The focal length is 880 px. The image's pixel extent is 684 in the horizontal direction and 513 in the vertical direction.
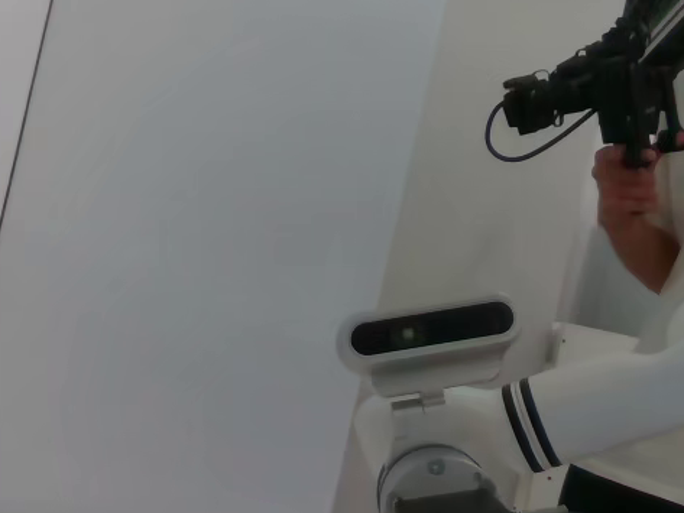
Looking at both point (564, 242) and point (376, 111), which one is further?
point (564, 242)

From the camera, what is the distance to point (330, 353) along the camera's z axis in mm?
853

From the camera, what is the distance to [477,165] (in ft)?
5.99

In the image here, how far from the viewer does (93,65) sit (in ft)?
2.97

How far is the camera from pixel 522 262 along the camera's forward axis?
5.906ft

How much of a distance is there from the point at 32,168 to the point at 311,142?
11.14 inches

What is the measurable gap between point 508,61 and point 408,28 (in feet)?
3.60

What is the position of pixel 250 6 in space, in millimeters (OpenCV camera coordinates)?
(-94, -257, 918)

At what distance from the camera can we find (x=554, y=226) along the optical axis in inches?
69.31

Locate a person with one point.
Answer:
[673, 161]

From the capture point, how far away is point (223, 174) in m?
0.89

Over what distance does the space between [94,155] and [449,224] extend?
1.04m

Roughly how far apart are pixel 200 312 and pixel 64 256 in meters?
0.15

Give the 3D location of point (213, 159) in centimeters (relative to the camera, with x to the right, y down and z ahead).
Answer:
(-13.1, -9.8, 89.6)

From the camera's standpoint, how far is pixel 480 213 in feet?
5.95

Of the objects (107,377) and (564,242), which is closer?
(107,377)

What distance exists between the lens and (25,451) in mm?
840

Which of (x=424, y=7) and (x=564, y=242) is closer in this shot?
(x=424, y=7)
